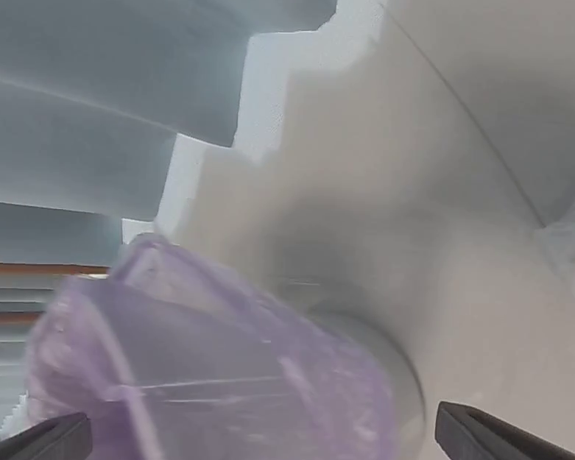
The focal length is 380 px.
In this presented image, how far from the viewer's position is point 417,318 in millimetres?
303

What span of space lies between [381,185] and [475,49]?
0.14 metres

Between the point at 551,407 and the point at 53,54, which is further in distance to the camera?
the point at 53,54

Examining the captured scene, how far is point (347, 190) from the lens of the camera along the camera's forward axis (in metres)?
0.36

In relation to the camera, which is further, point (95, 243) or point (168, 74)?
point (95, 243)

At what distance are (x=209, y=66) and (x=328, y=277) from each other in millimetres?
263

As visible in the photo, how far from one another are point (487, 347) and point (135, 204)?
1.596 ft

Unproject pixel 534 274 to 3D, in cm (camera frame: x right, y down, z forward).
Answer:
(17.4, 3.1, 24.3)

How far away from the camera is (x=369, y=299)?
337 mm

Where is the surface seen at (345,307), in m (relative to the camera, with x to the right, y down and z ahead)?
(0.055, 0.072, 0.353)

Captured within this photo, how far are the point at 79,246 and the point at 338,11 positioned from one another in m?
0.53

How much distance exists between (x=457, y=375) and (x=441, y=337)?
33 millimetres

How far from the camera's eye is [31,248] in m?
0.53

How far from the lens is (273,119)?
437 millimetres

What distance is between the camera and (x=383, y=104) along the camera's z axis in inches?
13.34

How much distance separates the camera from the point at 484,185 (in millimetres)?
273

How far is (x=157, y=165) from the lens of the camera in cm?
54.6

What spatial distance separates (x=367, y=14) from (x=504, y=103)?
17.6cm

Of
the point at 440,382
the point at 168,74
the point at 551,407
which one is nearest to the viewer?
the point at 551,407

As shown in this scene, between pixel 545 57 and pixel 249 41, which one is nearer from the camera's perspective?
pixel 545 57

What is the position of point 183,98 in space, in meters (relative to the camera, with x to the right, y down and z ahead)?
(-0.110, -0.140, 0.386)

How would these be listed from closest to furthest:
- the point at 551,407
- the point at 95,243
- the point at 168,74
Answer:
the point at 551,407
the point at 168,74
the point at 95,243

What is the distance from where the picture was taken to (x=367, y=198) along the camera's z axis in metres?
0.34
